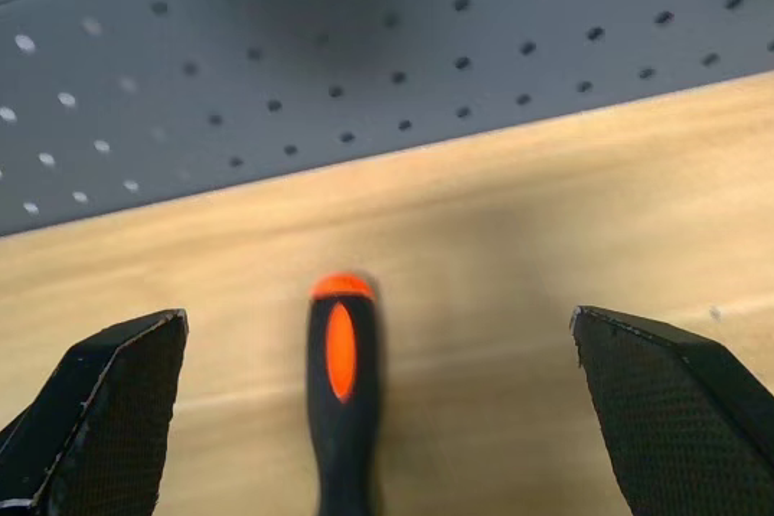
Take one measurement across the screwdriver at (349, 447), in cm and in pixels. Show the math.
Actual size ~ 2.0 cm
Edge pixels: (313, 447), (374, 447)
Size in pixels = 374 - 313 = 61 px
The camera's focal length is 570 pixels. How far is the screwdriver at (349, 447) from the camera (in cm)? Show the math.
Depth = focal length * actual size / size in pixels = 570 * 2.0 / 61 = 18.7 cm
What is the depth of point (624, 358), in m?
0.087
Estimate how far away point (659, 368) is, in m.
0.077
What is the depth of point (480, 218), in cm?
23.2
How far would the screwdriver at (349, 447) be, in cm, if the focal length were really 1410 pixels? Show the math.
Depth = focal length * actual size / size in pixels = 1410 * 2.0 / 61 = 46.2 cm
